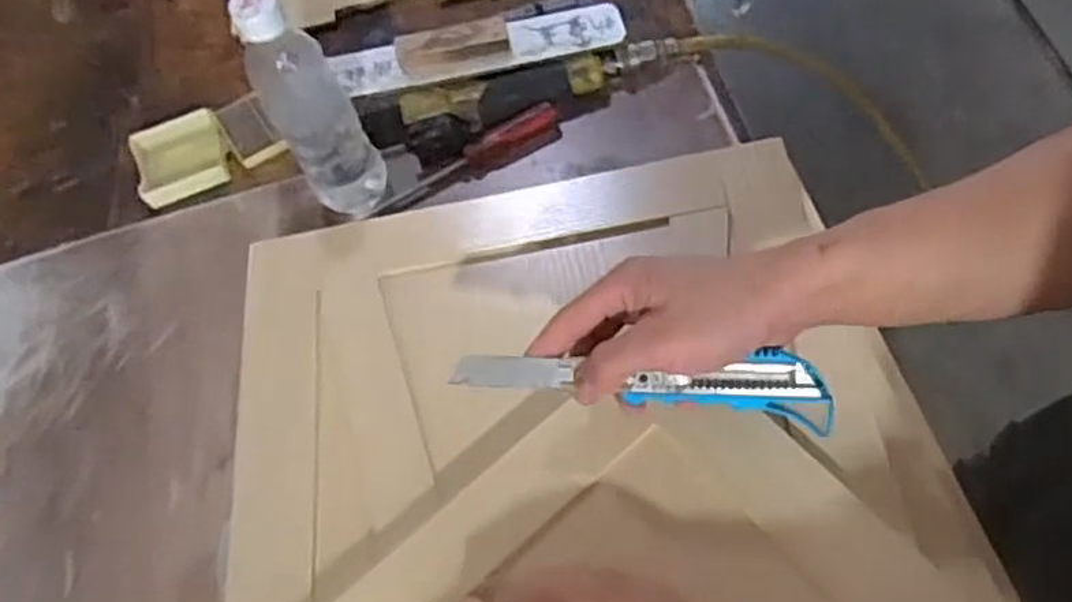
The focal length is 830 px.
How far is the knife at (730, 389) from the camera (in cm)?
44.8
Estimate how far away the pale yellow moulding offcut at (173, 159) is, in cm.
73.1
